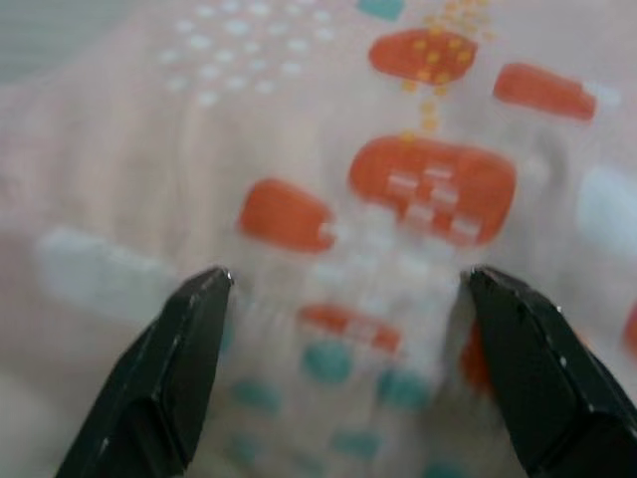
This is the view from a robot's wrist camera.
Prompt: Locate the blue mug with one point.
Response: No blue mug in this image.

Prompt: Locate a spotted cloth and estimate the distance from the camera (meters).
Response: (398, 249), 0.111 m

